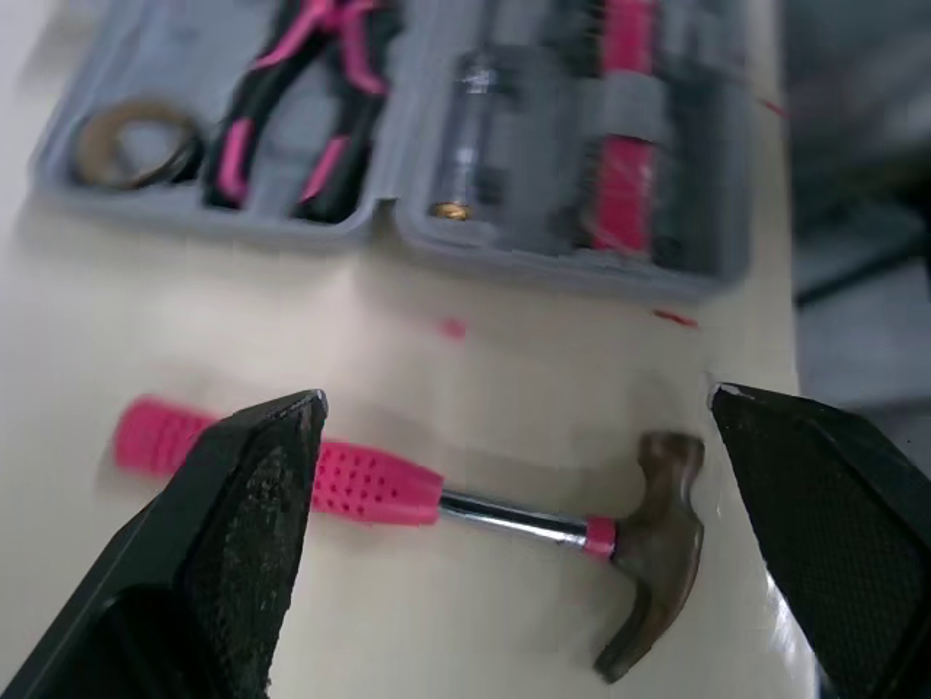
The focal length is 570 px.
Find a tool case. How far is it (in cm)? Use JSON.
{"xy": [182, 51], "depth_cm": 21.0}
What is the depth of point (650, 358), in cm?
18.8
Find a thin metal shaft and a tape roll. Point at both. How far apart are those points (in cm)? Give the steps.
Thin metal shaft: pixel (492, 513), depth ≈ 17.0 cm
Tape roll: pixel (98, 156), depth ≈ 18.7 cm
Offset across the image ≈ 17.2 cm
Depth offset = 18.7 - 17.0 = 1.7 cm
Distance = √(offset across the image² + depth offset²) = √(17.2² + 1.7²) = 17.3 cm
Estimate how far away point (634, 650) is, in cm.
16.0
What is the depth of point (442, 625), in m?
0.16
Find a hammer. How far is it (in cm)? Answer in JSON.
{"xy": [370, 487], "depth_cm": 16.4}
